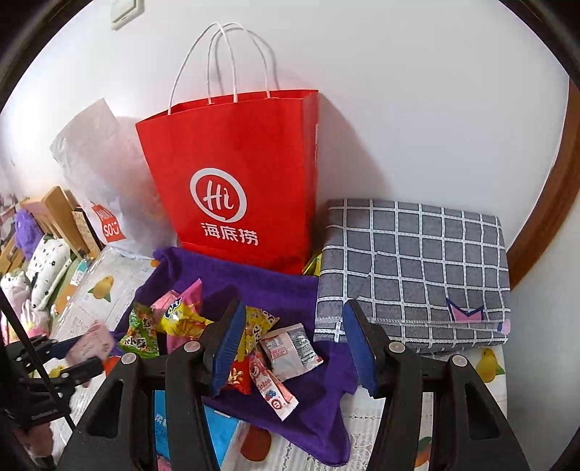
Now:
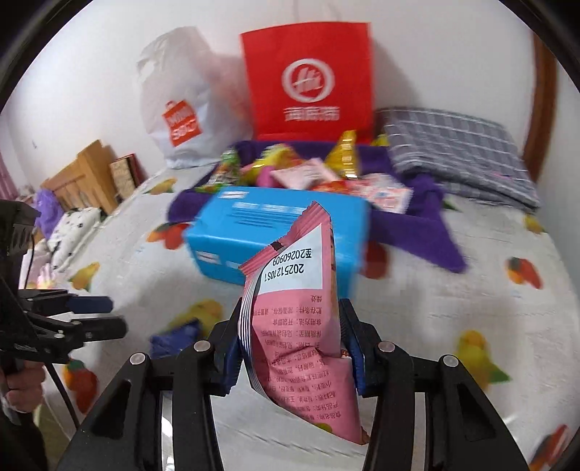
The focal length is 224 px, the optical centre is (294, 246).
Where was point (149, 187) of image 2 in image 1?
[93, 279]
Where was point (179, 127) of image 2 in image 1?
[107, 224]
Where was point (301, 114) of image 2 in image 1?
[219, 232]
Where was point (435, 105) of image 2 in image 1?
[407, 197]
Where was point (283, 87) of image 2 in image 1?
[193, 199]
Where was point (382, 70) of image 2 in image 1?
[337, 150]
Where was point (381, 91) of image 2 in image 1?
[333, 179]
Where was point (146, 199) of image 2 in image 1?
[90, 301]
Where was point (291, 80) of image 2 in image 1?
[200, 194]
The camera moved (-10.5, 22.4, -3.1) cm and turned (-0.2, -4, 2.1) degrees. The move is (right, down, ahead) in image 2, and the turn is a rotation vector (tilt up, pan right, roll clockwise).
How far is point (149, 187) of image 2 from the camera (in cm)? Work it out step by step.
Match in image 1: (93, 279)
Lens distortion: too large to triangulate
Depth by eye ≈ 41.2 cm
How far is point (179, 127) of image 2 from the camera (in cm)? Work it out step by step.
Match in image 1: (107, 224)
Lens distortion: too large to triangulate
Depth by eye ≈ 38.3 cm
